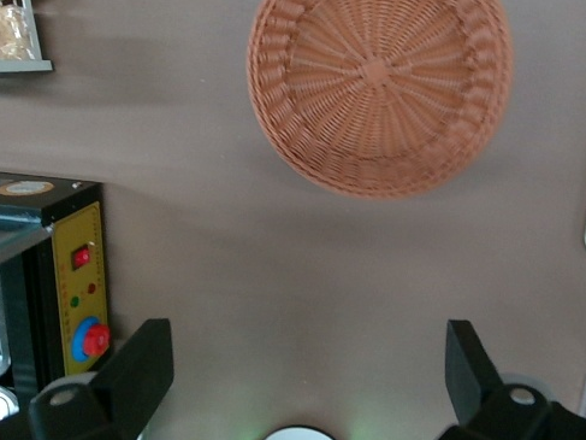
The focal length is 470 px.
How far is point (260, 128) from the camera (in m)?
0.60
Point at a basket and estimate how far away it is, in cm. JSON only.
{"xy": [380, 50], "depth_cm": 55.8}
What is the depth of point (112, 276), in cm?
68.0
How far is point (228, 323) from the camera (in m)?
0.68
